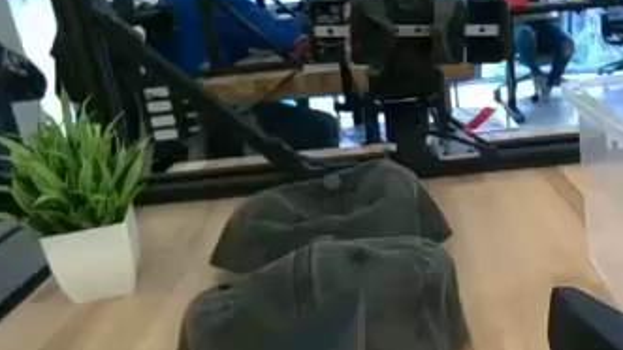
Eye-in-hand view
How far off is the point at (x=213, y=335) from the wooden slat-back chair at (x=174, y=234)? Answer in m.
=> No wooden slat-back chair in view.
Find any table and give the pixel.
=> (x=524, y=273)
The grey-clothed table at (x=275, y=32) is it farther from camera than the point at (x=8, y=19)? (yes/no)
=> Not visible.
